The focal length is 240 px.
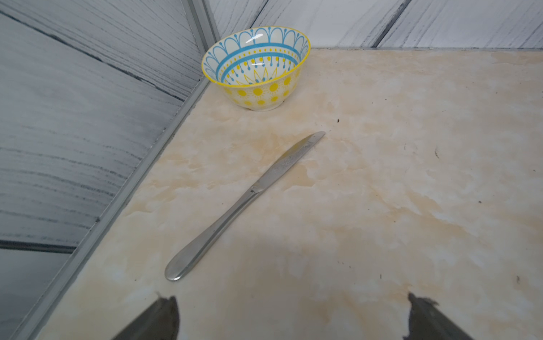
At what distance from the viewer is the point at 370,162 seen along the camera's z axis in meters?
0.220

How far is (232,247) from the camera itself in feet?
0.630

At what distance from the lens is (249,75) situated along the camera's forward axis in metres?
0.313

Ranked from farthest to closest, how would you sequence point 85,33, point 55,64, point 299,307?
point 85,33 > point 55,64 > point 299,307

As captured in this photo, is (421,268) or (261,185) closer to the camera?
(421,268)

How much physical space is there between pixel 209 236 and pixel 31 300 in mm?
181

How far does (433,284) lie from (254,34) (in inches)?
11.88

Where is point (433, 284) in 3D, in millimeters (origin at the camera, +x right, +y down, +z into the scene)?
(107, 70, 156)

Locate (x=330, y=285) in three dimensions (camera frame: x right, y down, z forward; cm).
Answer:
(4.1, 7.4, 16.5)

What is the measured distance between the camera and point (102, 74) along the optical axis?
0.920 feet

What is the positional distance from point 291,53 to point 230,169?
0.155m

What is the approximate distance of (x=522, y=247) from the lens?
160 mm

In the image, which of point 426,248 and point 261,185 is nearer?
point 426,248

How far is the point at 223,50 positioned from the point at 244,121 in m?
0.088

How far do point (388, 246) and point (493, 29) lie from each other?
1.058ft

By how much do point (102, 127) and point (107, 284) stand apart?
17.1 centimetres

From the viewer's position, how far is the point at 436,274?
6.25 inches

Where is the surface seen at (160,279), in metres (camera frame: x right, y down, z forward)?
(-0.082, 0.076, 0.186)

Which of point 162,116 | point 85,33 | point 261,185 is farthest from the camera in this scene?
point 162,116

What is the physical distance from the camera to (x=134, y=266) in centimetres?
19.6

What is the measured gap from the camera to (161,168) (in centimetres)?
25.5

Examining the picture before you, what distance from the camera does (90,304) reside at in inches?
7.21

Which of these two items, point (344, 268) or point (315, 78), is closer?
point (344, 268)
